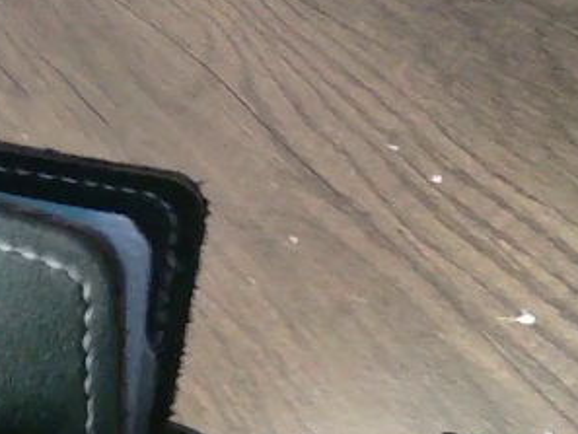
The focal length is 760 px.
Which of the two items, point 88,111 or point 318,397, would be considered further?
point 88,111

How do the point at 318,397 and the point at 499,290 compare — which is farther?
the point at 318,397

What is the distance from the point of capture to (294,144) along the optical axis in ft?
1.236

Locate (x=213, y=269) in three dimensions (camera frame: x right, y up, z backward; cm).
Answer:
(-4.0, -2.7, -38.8)

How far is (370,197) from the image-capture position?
349mm

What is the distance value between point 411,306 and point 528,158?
0.076 meters

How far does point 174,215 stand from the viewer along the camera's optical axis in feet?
0.304

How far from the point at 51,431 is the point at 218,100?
0.333m

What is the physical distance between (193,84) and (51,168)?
0.336 m

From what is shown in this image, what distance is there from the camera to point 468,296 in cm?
31.8

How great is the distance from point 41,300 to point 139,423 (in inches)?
0.90

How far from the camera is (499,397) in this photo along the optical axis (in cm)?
30.4

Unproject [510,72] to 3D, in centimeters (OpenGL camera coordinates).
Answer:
(9.0, 6.0, -32.7)

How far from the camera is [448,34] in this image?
0.345 meters

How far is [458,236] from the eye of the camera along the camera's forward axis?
325 mm

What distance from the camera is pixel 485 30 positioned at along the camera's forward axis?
337 millimetres

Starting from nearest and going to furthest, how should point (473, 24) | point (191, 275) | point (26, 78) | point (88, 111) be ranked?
1. point (191, 275)
2. point (473, 24)
3. point (88, 111)
4. point (26, 78)

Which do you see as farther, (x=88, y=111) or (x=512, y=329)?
(x=88, y=111)

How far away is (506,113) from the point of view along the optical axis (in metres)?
0.324

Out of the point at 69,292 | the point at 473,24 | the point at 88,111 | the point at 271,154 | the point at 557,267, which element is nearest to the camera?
the point at 69,292

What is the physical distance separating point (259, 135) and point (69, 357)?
1.030 feet

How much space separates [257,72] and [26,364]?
1.078 ft

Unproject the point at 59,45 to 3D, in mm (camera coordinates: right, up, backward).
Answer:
(-154, 115, -491)
